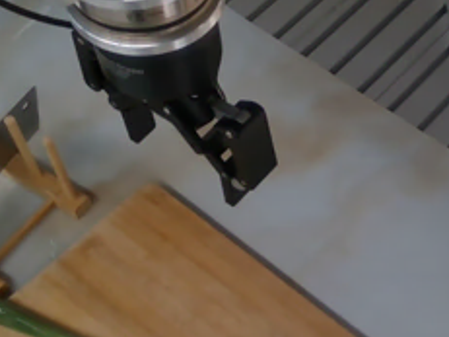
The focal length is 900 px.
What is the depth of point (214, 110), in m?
0.551
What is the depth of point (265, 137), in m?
0.566
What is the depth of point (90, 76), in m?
0.615
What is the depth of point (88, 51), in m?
0.587
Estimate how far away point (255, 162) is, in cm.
58.2
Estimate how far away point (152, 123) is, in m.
0.661
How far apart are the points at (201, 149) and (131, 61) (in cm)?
8.5
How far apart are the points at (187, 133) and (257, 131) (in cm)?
4.7
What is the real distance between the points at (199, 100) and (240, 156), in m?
0.042
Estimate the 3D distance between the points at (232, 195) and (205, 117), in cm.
7.9
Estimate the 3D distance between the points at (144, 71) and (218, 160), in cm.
9.0
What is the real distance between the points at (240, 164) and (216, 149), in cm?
2.5
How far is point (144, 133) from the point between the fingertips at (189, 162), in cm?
4.3
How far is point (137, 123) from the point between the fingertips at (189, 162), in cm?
4.6
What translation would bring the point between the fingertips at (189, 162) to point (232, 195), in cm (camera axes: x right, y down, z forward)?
3.5, 2.6, -2.9
